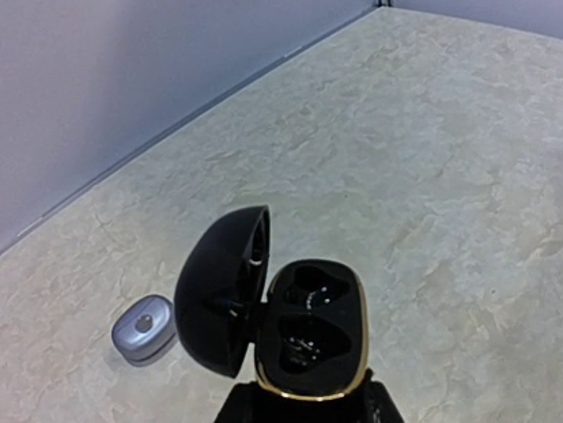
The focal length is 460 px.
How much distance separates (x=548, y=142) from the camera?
458 mm

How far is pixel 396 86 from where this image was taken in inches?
24.11

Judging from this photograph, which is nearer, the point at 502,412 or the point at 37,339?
the point at 502,412

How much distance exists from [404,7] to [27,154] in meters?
0.781

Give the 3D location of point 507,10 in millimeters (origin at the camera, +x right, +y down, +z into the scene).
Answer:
(415, -363, 719)

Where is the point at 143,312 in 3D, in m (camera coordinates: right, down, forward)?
(-0.118, 0.087, 0.380)

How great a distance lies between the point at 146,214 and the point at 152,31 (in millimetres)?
263

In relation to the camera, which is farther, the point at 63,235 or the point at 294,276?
the point at 63,235

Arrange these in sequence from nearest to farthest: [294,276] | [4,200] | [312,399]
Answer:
1. [312,399]
2. [294,276]
3. [4,200]

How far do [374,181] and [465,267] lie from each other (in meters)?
0.145

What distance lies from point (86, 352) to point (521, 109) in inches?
21.85

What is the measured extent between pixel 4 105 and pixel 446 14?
800 millimetres

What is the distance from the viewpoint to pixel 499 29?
0.685 meters

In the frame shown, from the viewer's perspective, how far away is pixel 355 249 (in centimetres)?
41.6

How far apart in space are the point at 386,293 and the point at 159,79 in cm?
45.3

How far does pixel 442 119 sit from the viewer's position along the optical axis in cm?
53.2

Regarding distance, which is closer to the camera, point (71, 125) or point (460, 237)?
point (460, 237)

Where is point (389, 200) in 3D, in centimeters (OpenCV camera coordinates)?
(10.7, -1.0, 45.2)

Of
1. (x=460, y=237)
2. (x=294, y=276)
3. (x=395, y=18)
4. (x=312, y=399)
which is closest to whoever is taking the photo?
(x=312, y=399)

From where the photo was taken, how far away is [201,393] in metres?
0.343

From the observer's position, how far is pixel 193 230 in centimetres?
48.5

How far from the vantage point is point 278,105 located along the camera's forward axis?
63.8 cm

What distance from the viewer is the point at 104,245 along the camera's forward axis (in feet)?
1.635
